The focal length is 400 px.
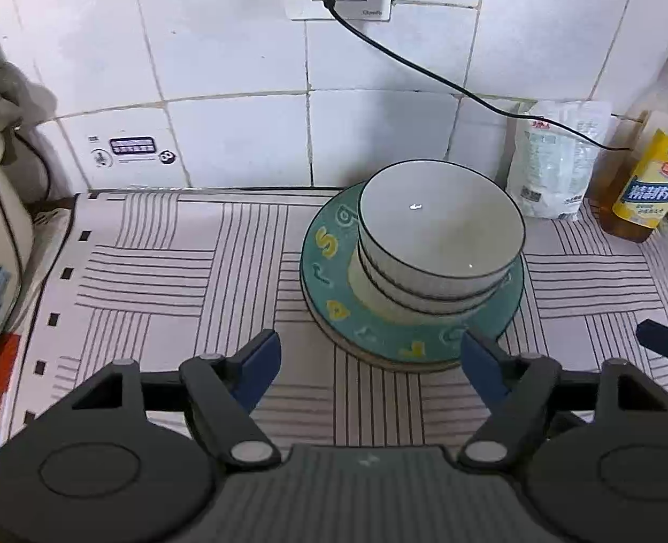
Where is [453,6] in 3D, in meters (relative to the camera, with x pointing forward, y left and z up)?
(0.266, -0.096, 0.219)

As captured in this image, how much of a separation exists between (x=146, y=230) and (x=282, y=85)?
220mm

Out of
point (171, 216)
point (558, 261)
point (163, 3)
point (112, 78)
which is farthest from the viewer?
point (171, 216)

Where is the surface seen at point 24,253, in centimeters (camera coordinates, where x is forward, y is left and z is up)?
(36.7, 36.9, 1.3)

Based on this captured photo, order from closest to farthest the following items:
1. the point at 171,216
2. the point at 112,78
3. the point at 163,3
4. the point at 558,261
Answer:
the point at 163,3
the point at 112,78
the point at 558,261
the point at 171,216

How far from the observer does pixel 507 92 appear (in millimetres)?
333

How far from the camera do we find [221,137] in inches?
15.35

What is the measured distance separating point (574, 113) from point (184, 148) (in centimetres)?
41.1

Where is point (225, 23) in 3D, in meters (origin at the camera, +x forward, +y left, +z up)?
(0.284, 0.097, 0.209)

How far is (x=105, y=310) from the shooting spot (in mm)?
360

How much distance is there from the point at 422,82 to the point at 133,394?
1.148 ft

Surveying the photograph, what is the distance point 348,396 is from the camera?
31.5 cm

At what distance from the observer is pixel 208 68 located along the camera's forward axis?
32.2 centimetres

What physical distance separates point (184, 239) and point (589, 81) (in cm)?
45.7

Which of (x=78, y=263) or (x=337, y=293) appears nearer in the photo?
(x=337, y=293)

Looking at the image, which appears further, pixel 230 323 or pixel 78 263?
pixel 78 263

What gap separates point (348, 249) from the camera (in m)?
0.369

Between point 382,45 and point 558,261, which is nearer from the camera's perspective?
point 382,45

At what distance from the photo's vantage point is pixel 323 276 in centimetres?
34.0

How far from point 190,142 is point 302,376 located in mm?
269

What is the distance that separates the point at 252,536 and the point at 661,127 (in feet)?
1.509

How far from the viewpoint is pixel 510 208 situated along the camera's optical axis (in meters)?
0.267

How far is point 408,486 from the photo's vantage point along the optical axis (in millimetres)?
54
